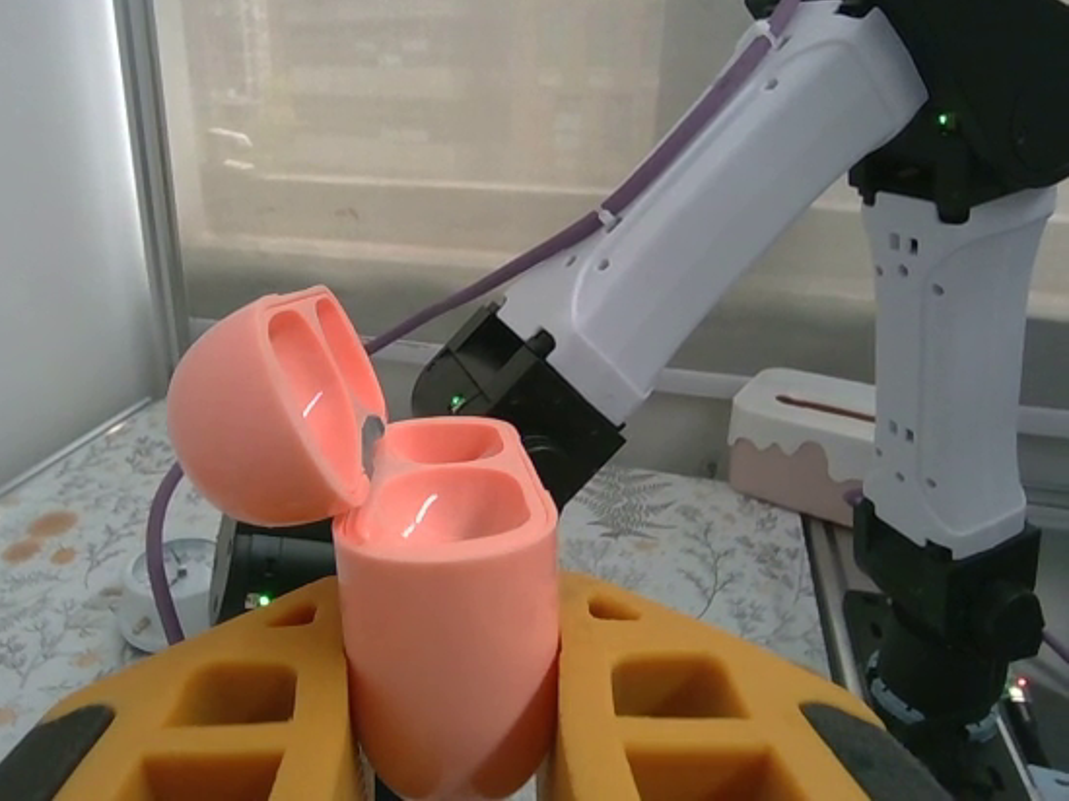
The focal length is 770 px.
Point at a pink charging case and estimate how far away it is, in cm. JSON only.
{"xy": [284, 440], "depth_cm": 6.5}
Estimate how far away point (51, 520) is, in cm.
68.2
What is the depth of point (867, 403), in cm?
68.6
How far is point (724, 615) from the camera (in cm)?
55.8
